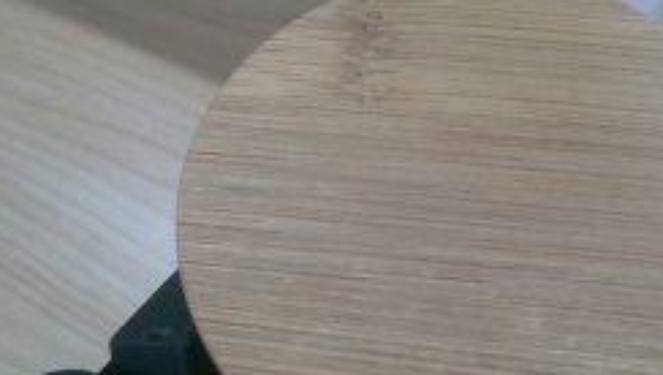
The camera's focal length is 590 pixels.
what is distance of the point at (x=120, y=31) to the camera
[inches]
12.0 in.
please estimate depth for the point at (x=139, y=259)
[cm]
24.3 cm.
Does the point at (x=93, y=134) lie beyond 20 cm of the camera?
Yes.
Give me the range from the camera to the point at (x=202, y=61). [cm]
29.1 cm.
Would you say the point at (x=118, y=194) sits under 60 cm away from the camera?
Yes.
